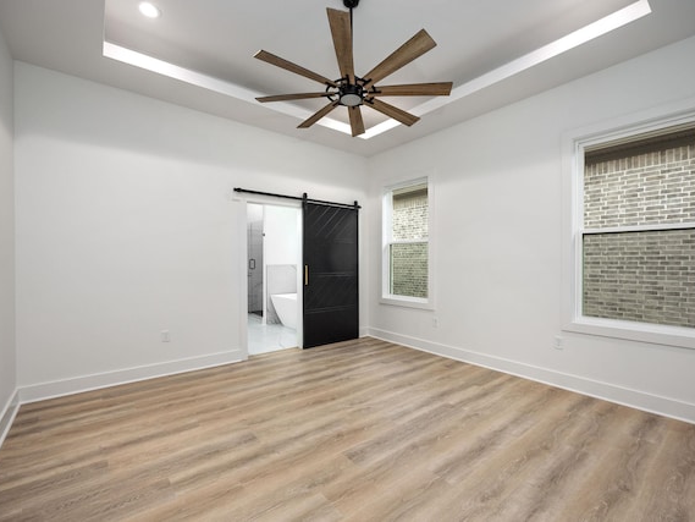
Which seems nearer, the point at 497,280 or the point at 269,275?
the point at 497,280

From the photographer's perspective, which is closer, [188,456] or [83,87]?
[188,456]

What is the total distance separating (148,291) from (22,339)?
40.0 inches

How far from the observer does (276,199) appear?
178 inches

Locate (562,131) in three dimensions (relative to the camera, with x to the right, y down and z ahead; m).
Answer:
(2.15, -1.30, 3.26)

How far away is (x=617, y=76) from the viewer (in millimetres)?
2914

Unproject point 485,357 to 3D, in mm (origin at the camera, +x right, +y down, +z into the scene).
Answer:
(1638, 1140, 3872)

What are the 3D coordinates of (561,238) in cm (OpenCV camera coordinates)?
(214, -22, 325)

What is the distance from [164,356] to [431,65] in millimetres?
4160

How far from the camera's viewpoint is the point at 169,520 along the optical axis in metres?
1.61

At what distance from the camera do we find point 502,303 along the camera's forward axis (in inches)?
147

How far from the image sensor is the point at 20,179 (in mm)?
2969

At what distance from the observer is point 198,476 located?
6.40ft

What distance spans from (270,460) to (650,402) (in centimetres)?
306

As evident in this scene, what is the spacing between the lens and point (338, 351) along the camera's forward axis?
460 cm

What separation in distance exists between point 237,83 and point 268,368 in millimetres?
3243

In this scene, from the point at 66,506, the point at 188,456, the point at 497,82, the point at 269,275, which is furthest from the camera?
the point at 269,275

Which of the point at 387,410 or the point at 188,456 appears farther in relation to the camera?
the point at 387,410

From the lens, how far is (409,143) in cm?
489

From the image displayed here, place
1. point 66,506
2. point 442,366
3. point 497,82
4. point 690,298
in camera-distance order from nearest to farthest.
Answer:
point 66,506, point 690,298, point 497,82, point 442,366

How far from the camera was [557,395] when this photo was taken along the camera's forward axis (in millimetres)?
3042

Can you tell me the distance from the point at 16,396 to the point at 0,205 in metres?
1.63

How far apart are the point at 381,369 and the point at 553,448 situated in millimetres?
1889
